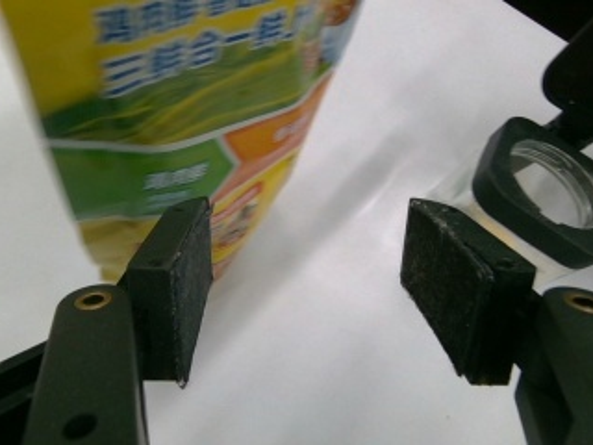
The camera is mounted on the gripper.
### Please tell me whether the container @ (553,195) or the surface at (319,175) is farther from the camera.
the surface at (319,175)

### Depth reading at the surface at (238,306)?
21.7 centimeters

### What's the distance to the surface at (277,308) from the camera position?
22.4 centimeters

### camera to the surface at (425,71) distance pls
37.7 centimeters

